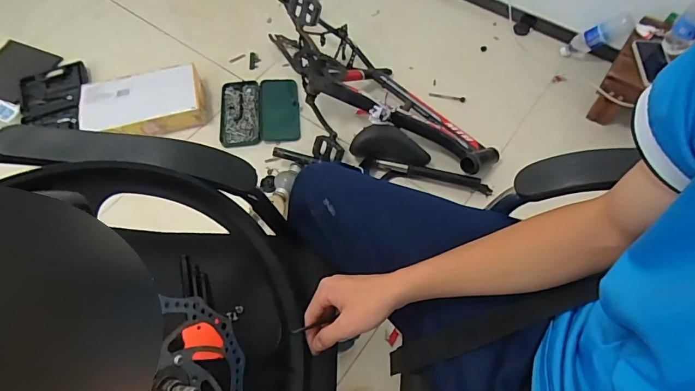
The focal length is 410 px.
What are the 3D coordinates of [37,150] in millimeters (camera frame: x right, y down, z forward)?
(-328, -48, 434)

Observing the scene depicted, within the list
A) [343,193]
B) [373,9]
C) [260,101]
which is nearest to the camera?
[343,193]

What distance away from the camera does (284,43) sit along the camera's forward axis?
142.2 cm

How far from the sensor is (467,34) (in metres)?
1.489

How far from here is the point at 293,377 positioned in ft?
1.699

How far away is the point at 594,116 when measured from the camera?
4.147 feet

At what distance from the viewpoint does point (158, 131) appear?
1.234m

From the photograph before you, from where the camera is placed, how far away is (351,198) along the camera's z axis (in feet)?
1.828

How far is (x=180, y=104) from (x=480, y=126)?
0.972 m

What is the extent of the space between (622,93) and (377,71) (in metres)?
0.693

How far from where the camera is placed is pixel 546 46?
1.441m

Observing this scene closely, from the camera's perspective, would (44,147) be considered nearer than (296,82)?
Yes

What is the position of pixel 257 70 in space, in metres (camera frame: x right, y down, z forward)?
(-0.305, -0.424, 1.391)

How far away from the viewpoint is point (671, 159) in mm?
296

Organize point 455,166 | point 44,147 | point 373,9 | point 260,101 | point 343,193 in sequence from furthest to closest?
point 373,9, point 260,101, point 455,166, point 343,193, point 44,147

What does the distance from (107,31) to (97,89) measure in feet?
1.426

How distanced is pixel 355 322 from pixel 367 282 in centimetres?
4.7

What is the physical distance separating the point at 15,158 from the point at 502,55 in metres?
1.406

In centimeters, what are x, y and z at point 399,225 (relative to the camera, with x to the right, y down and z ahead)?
(7.0, 4.1, 55.5)

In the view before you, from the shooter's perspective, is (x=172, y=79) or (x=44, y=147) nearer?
(x=44, y=147)

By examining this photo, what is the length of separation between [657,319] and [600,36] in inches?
53.37

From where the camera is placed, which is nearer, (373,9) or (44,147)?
(44,147)

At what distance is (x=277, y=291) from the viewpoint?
0.518 meters
